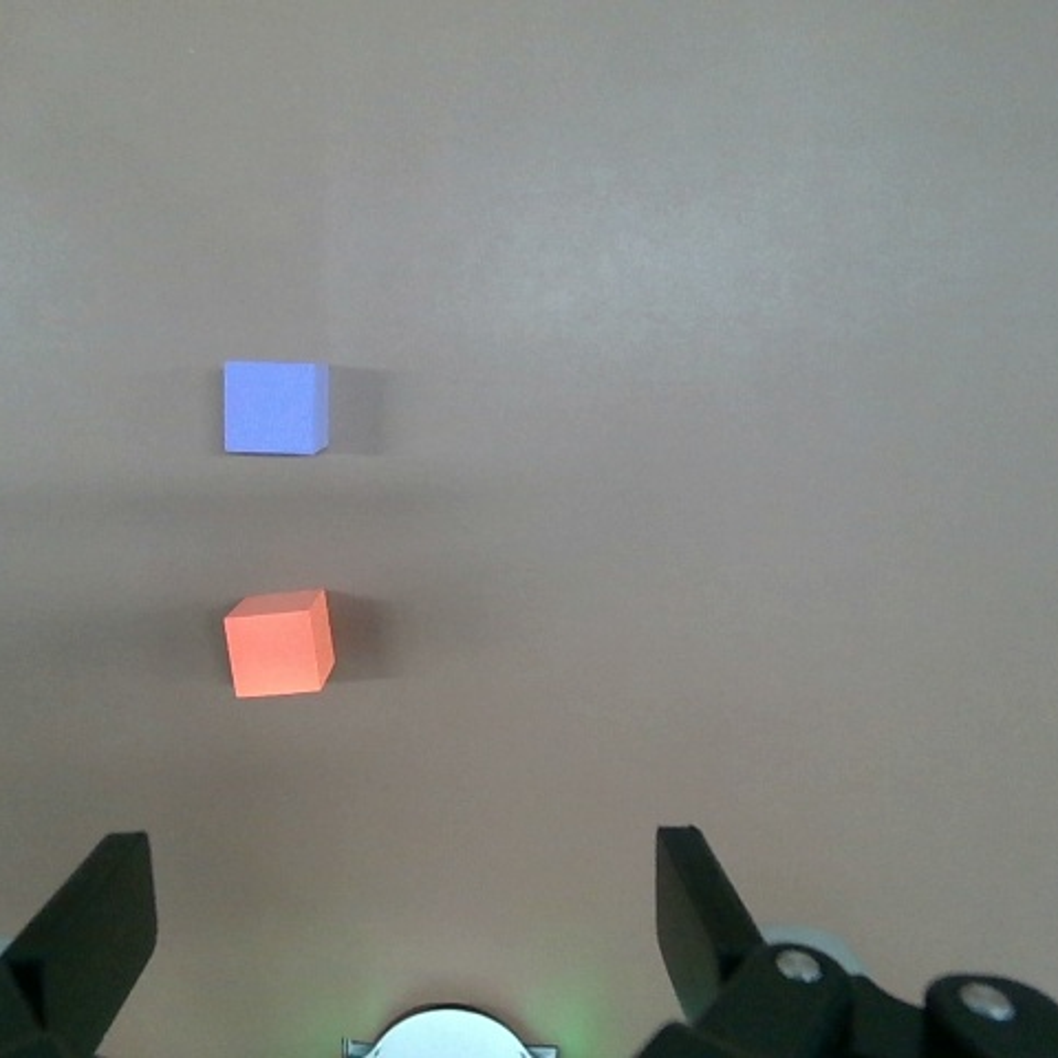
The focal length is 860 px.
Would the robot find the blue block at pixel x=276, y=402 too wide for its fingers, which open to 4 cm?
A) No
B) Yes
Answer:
B) Yes
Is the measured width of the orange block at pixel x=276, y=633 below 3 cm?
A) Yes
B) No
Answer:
B) No
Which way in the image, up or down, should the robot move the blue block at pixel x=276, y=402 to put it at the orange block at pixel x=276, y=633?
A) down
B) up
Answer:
A) down
